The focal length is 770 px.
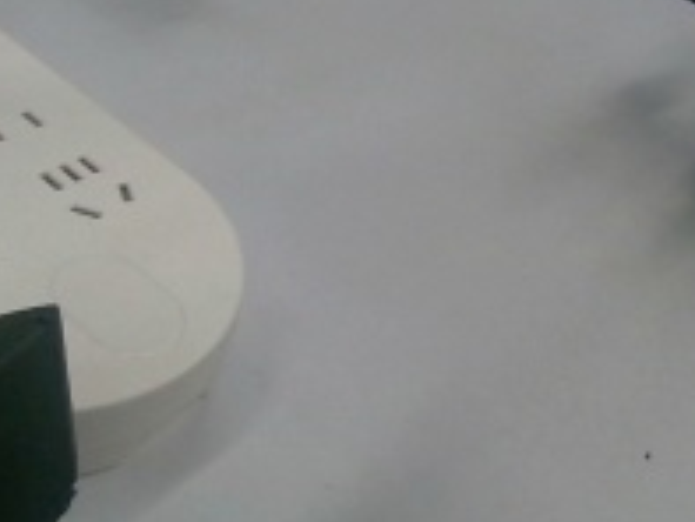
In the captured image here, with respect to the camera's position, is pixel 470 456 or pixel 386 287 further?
pixel 386 287

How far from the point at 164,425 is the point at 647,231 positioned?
0.778 feet

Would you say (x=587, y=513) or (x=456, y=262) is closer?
(x=587, y=513)

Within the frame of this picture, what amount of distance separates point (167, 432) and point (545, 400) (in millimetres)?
122

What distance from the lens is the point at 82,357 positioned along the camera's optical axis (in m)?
0.172

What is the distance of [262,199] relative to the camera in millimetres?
277

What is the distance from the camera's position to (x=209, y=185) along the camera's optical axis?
27.4 centimetres

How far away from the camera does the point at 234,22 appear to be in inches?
13.96

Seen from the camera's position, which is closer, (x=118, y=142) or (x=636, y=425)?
(x=118, y=142)

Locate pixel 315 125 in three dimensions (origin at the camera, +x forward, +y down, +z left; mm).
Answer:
(317, -56, 13)

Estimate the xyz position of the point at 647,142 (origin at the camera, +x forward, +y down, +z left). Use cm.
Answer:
(39.5, -6.1, -15.6)

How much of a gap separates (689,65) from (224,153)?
13.24 inches

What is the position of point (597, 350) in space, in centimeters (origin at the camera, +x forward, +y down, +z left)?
(27.3, 3.3, -9.0)

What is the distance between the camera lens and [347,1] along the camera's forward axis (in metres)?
0.400

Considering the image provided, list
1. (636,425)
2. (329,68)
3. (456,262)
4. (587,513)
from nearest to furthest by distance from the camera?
1. (587,513)
2. (636,425)
3. (456,262)
4. (329,68)

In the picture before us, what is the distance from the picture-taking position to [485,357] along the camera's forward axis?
0.836 ft

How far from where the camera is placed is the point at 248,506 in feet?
0.635

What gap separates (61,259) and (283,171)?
115 mm

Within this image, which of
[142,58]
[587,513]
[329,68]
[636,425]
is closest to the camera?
[587,513]

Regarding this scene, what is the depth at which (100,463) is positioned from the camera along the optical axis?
0.184m

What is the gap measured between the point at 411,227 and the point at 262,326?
0.265 ft

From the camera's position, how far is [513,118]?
0.371 m
